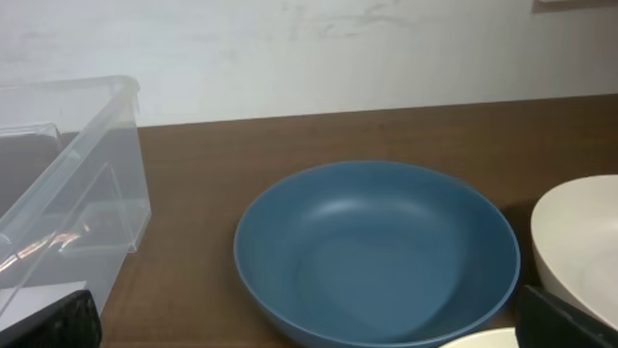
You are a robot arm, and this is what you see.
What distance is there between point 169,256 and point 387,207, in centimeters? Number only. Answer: 20.1
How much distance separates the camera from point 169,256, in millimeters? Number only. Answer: 367
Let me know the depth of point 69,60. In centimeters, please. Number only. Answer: 57.4
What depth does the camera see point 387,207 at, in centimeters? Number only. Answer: 38.6
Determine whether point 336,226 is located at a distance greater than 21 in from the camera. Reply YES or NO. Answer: NO.
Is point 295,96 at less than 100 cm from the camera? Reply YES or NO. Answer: YES.
